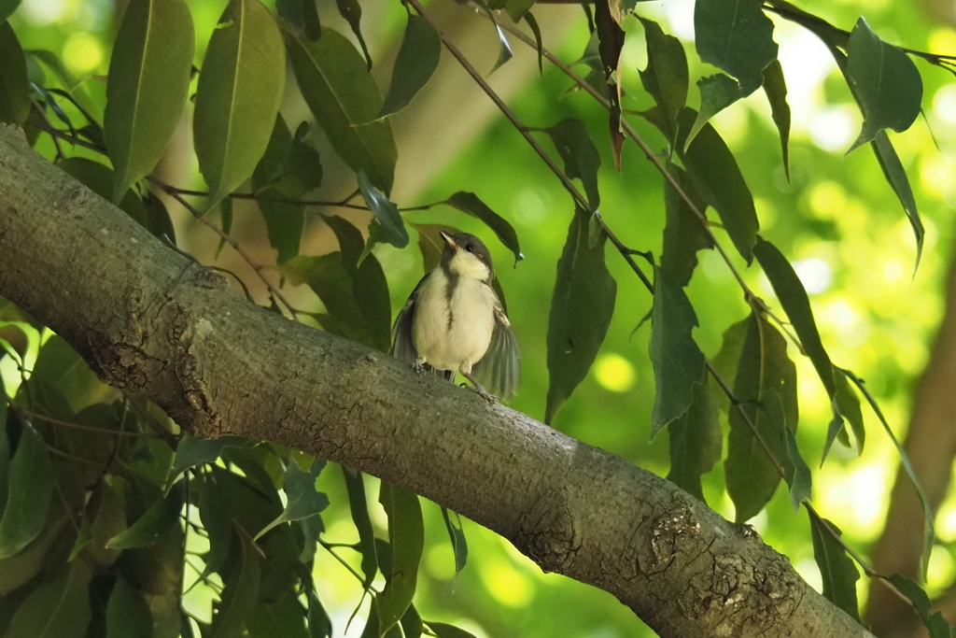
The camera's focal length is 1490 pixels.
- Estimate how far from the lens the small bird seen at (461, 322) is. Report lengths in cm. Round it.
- 80 centimetres
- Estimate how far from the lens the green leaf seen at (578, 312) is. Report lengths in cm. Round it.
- 71 centimetres
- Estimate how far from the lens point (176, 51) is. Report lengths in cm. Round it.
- 65 centimetres
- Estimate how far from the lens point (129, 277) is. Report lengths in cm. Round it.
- 59 centimetres
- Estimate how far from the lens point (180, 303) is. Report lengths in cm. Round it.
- 59 centimetres
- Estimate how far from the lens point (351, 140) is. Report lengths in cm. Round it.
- 72 centimetres
